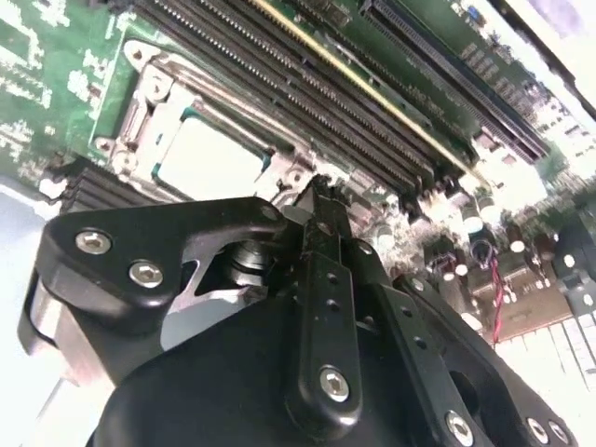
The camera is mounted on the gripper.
| pixel (48, 278) observed depth | 6.6 cm |
| pixel (539, 389) observed depth | 16.0 cm |
| the cpu cover at (141, 104) observed depth | 15.3 cm |
| pixel (570, 232) observed depth | 17.0 cm |
| pixel (417, 211) observed depth | 15.9 cm |
| pixel (413, 418) observed depth | 6.6 cm |
| more distant: pixel (45, 421) or pixel (345, 97) | pixel (45, 421) |
| Euclidean distance the cpu cover at (141, 104) to pixel (345, 97) | 8.4 cm |
